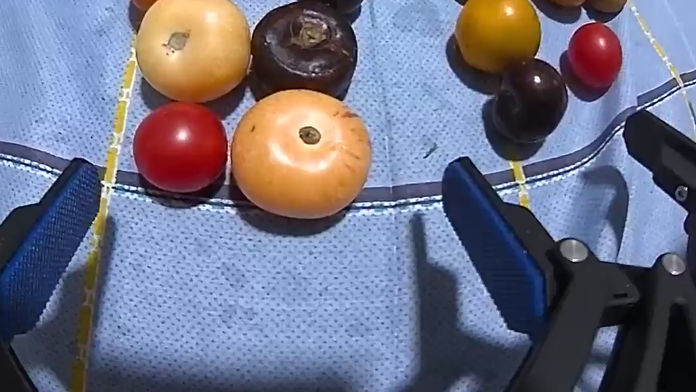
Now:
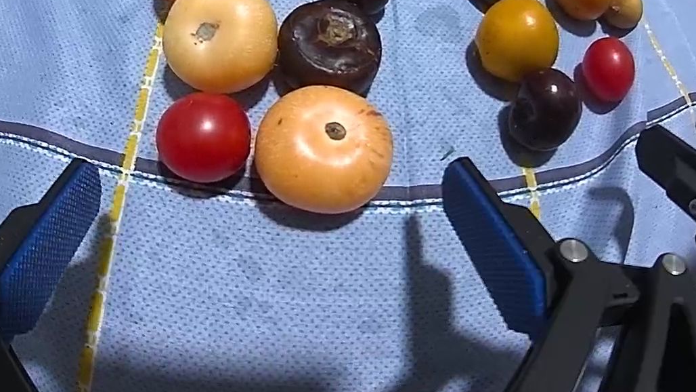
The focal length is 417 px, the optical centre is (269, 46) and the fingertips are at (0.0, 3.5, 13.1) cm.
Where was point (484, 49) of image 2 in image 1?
[464, 42]
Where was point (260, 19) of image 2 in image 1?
[230, 25]
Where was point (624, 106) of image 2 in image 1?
[613, 91]
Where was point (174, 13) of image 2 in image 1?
[145, 25]
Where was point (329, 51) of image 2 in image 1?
[303, 54]
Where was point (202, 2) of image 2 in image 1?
[172, 12]
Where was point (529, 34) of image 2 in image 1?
[509, 24]
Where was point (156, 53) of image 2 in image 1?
[133, 64]
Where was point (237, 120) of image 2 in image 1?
[213, 129]
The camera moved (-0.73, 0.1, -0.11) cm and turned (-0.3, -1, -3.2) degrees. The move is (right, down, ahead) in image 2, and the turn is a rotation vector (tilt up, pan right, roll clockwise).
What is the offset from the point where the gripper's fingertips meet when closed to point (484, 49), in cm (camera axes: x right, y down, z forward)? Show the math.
Same point in image 1: (464, 42)
Lens distortion: too large to triangulate
Depth by eye ≈ 15.6 cm
Right of the camera ≈ 8.9 cm
Down from the camera ≈ 0.1 cm
From the fingertips = (right, down, depth) − fingertips = (8.9, 0.1, 15.6) − (0.0, 3.5, 13.1) = (8.9, -3.4, 2.5) cm
Would the fingertips close on that exact spot? no
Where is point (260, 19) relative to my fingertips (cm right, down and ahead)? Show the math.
Same point in image 1: (230, 25)
Lens distortion: small
With the camera's turn undone = (230, 25) rotated by (0.3, 1, 3.2) degrees = (239, 21)
Shift in x = 239 − 260 = -21 px
Pixels from centre = 239 − 269 = -30 px
Depth = (focal length × move right − pixels from centre × move ahead) ÷ shift = (417 × (-0.73) − (-30) × (-0.11)) ÷ (-21) = (-304.41 − 3.3) ÷ (-21) = -307.71 ÷ (-21) = 14.7 cm
Right of the camera = (x − centre x) × depth ÷ focal length = (260 − 269) × 14.7 ÷ 417 = -0.3 cm
Down from the camera = (y − centre y) × depth ÷ focal length = (19 − 46) × 14.7 ÷ 417 = -1.0 cm
From the fingertips = (right, down, depth) − fingertips = (-0.3, -1.0, 14.7) − (0.0, 3.5, 13.1) = (-0.3, -4.5, 1.6) cm
Would the fingertips close on that exact spot? no
